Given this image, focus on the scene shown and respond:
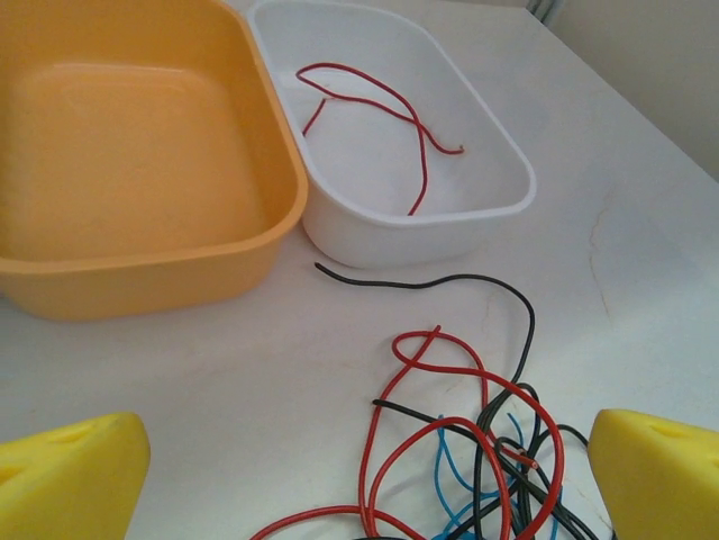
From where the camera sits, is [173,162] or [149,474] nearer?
[149,474]

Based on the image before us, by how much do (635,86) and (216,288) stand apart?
2.238 ft

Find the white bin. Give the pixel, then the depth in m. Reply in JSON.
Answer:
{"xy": [494, 214], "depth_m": 0.266}

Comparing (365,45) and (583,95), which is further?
(583,95)

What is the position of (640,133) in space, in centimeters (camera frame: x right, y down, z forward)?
(34.7, -16.8, 54.1)

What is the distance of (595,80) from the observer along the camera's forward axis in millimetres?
599

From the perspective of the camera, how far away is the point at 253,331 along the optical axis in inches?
9.79

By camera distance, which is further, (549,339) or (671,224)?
(671,224)

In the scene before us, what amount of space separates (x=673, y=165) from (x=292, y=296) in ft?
1.629

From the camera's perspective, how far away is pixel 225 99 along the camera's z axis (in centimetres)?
34.8

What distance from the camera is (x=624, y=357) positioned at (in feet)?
1.035

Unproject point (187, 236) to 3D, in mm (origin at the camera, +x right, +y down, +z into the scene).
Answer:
(-106, -20, 270)

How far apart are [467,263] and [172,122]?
24.2cm

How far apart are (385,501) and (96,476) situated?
0.168m

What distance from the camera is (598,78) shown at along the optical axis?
1.990 feet

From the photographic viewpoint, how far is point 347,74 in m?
0.419

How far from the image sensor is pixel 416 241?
0.266m

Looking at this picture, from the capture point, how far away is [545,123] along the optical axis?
48.8 cm
